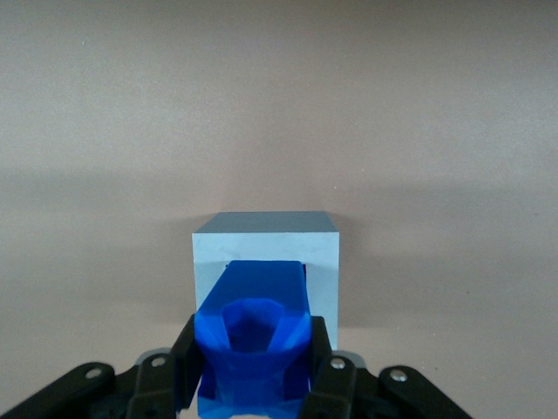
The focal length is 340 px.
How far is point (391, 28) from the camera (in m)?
0.26
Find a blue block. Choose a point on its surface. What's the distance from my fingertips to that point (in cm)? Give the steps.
Where the fingertips would meet: pixel (261, 325), depth ~ 15.5 cm
Blue block: pixel (253, 320), depth ~ 14.3 cm
Forward = object depth - fingertip depth = 14.3 - 15.5 = -1.2 cm
Right of the fingertips ~ -0.3 cm
Down from the fingertips ~ -0.6 cm
Straight-line distance = sqrt(forward**2 + right**2 + down**2) = sqrt((-1.2)**2 + (-0.3)**2 + (-0.6)**2) = 1.4 cm
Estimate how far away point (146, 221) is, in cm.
28.3
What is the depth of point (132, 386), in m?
0.10
